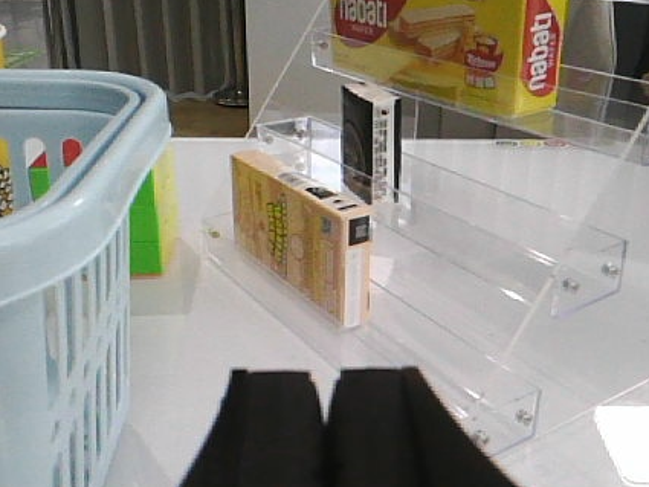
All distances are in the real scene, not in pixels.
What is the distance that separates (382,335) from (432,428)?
0.412 meters

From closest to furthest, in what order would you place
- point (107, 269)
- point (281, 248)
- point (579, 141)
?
point (107, 269) → point (579, 141) → point (281, 248)

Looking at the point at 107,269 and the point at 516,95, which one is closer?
the point at 107,269

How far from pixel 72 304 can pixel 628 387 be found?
336 mm

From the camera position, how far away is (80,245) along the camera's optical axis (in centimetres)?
22.0

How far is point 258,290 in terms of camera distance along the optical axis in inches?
22.04

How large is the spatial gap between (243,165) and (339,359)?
0.565 ft

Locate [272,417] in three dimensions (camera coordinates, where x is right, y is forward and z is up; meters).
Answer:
(-0.007, 0.101, -0.023)

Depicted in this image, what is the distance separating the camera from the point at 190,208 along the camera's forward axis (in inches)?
27.64

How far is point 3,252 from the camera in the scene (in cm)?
19.8

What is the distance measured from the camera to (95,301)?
31.0cm

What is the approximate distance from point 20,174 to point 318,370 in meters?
0.208

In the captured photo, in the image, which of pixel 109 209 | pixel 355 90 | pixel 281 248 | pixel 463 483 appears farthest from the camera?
pixel 281 248

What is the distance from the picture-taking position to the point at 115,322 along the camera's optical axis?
0.354 m

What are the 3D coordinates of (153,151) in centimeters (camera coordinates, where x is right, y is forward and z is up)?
(-7.1, 31.1, 3.8)

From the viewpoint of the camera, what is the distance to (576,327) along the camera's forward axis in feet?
1.704

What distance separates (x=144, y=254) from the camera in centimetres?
56.9

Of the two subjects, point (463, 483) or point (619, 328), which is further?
point (619, 328)

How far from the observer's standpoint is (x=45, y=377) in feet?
0.822

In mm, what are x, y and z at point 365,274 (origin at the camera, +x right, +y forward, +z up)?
(27, 494, -20)

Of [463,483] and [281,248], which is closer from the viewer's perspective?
[463,483]

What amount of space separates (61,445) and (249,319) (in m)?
0.247

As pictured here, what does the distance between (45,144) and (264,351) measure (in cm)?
19.1
